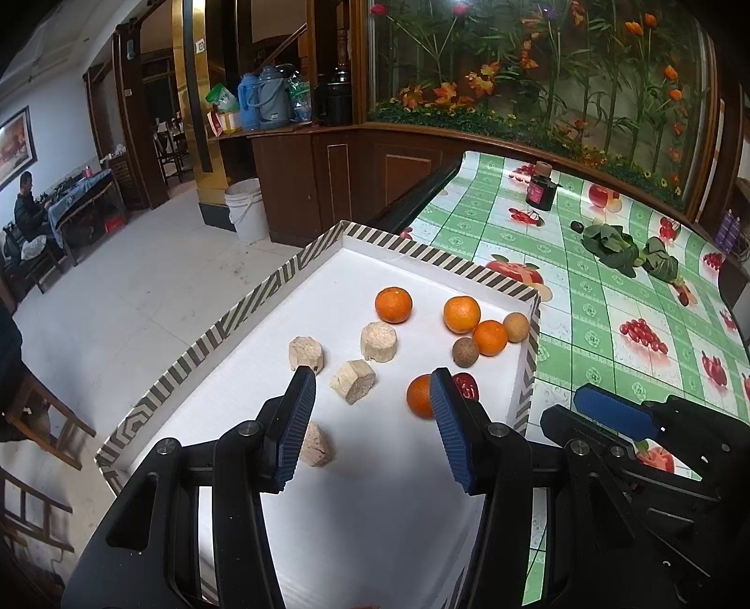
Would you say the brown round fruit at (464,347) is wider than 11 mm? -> yes
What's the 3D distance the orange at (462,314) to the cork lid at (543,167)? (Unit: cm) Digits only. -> 41.5
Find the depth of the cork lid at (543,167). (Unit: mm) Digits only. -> 431
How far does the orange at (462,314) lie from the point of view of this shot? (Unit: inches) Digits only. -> 9.2
